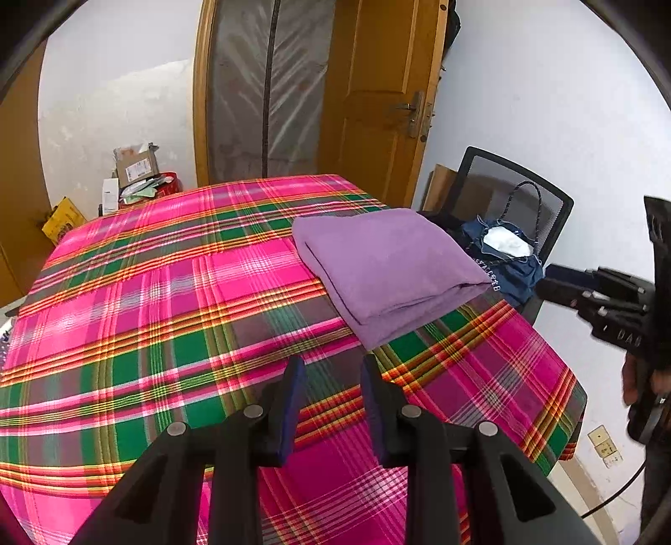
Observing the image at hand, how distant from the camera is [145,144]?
830 millimetres

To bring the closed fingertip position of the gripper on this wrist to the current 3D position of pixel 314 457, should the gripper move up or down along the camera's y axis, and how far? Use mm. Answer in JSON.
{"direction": "down", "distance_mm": 89}

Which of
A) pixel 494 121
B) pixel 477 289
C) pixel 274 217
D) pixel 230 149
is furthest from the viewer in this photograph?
pixel 230 149

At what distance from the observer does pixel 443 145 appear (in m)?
0.969

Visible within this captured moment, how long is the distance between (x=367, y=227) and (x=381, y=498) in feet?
1.065

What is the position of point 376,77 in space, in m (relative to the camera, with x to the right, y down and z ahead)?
(0.198, -0.972, 0.832)

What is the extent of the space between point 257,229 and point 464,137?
100.6 centimetres

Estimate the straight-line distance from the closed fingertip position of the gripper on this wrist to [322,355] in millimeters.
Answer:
112

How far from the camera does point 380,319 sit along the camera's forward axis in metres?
0.252

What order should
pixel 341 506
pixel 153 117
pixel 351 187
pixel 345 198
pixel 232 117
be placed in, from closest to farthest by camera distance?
pixel 341 506
pixel 345 198
pixel 351 187
pixel 153 117
pixel 232 117

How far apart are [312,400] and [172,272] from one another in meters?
0.252

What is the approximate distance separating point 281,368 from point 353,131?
51.35 inches

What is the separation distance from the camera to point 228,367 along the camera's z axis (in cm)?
21.6

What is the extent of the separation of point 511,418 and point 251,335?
283 millimetres

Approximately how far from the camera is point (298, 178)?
61.7 cm

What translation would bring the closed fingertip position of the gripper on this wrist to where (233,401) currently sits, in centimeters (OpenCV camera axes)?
(-8.3, 5.5, 6.1)

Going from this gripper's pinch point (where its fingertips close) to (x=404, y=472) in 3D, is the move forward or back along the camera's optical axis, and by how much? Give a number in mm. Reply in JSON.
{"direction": "forward", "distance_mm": 31}

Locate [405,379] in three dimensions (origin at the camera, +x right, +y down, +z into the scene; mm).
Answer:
(69, 80, 228)

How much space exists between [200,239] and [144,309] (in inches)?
6.24

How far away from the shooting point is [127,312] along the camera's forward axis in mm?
239

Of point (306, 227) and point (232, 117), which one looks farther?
point (232, 117)

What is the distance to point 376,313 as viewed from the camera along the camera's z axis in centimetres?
24.9

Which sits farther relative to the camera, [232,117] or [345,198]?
[232,117]

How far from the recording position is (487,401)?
210mm

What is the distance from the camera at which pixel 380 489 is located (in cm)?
15.0

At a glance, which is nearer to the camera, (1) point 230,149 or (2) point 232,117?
(2) point 232,117

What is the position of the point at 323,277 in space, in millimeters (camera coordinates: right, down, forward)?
(-10, -20, 305)
